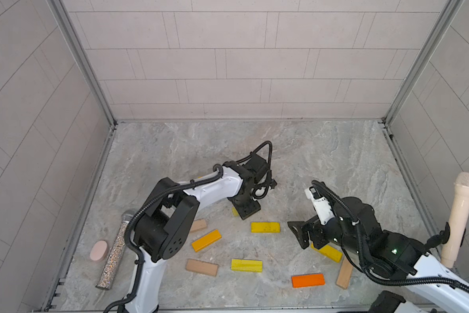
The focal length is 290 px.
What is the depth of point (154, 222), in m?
0.537
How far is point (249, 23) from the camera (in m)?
0.946
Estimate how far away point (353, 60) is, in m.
1.045
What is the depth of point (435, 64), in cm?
97.7
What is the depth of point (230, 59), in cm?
104.3
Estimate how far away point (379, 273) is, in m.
0.545
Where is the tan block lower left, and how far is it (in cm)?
(202, 268), 84.1 cm
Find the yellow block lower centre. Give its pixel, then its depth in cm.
(244, 266), 84.7 cm
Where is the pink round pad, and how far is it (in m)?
(98, 251), 0.859 m
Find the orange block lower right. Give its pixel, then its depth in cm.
(316, 279), 83.9 cm
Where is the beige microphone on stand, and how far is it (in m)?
(466, 185), 0.661 m
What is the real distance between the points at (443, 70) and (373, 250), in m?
0.709
